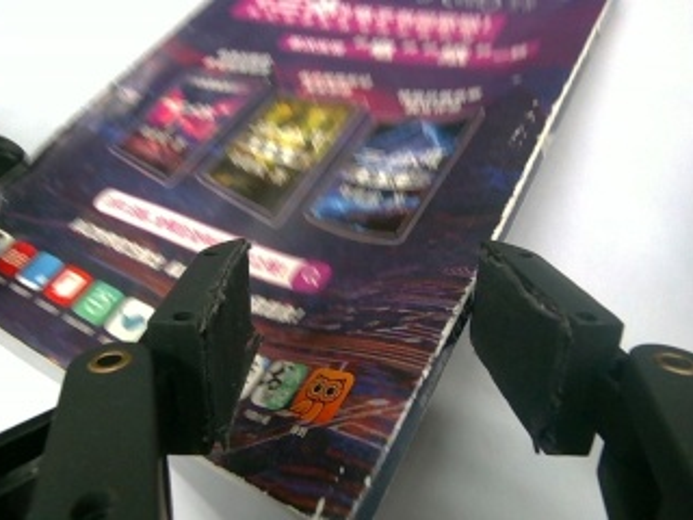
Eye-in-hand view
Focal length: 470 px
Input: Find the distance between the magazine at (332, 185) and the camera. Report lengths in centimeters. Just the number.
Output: 16.5
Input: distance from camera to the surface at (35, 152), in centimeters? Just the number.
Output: 20.6
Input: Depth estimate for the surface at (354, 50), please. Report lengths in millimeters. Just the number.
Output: 211
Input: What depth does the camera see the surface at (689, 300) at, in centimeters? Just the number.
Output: 13.6
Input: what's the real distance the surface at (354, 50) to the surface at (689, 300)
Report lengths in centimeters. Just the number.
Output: 15.9
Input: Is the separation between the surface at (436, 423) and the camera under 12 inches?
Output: Yes
